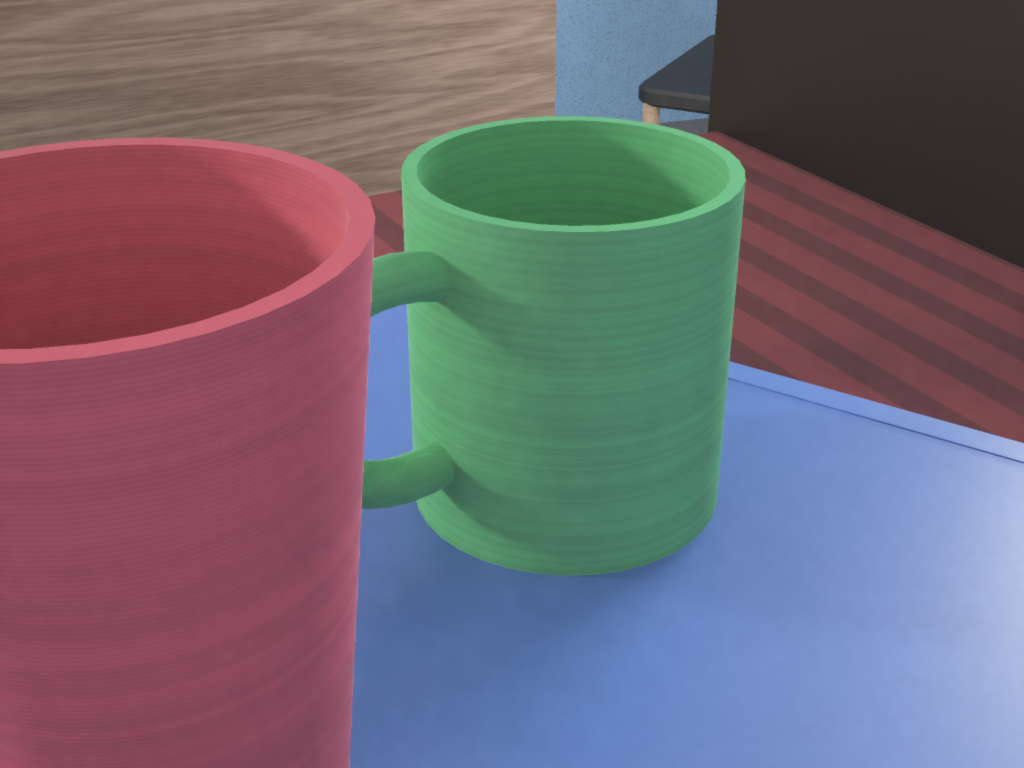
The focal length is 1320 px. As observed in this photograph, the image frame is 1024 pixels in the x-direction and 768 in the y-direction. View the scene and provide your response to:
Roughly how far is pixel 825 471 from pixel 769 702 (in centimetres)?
8.3

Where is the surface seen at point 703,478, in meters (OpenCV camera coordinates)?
(0.041, 0.020, 0.281)

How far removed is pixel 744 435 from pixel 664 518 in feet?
0.189

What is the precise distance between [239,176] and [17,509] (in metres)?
0.063

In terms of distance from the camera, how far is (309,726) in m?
0.171

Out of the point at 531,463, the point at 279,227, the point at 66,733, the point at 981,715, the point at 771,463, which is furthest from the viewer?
the point at 771,463

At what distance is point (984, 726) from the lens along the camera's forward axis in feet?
0.773

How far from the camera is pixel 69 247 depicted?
184 millimetres

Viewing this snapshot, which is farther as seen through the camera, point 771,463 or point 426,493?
point 771,463

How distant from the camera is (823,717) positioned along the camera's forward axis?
0.780 feet

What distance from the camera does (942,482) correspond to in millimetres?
306

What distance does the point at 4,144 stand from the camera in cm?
106.7

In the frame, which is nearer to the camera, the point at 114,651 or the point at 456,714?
the point at 114,651

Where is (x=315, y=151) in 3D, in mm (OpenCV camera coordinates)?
(-179, -212, 1203)

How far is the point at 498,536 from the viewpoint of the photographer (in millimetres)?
274

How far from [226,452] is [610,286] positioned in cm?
11.8

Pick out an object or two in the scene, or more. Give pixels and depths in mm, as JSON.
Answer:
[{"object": "mug", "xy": [564, 339], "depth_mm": 248}]

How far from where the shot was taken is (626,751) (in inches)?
9.07
